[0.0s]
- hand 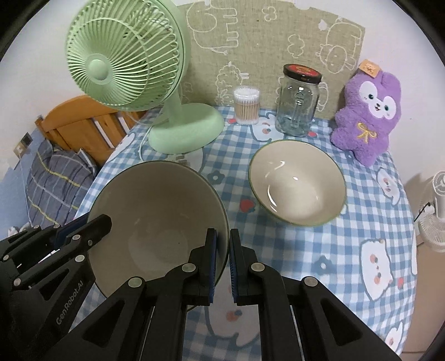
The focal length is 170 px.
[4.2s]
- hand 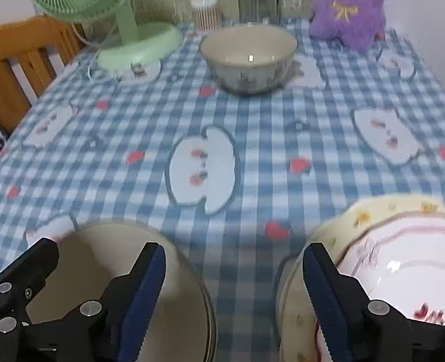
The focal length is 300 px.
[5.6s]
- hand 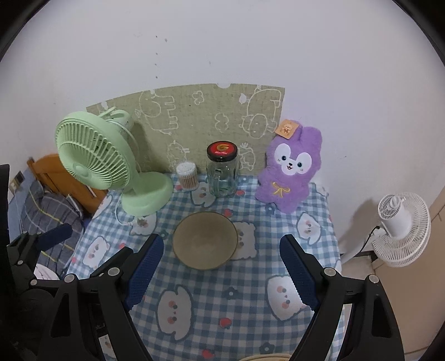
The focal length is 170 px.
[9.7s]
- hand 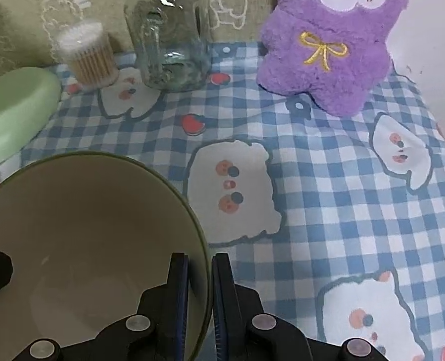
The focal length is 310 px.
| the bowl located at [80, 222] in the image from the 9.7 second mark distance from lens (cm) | 15 |
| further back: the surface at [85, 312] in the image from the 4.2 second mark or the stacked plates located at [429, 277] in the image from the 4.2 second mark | stacked plates located at [429, 277] in the image from the 4.2 second mark |
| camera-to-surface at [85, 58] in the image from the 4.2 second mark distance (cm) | 54 |
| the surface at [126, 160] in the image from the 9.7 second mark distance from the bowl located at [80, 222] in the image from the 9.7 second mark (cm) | 4 |
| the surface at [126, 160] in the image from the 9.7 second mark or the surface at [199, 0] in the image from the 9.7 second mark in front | surface at [126, 160] in the image from the 9.7 second mark |
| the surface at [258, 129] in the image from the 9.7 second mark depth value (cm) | 29 |
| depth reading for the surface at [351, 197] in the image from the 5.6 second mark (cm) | 52 |
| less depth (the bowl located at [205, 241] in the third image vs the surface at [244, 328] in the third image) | surface at [244, 328] in the third image |
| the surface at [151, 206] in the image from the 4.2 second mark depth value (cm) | 29 |
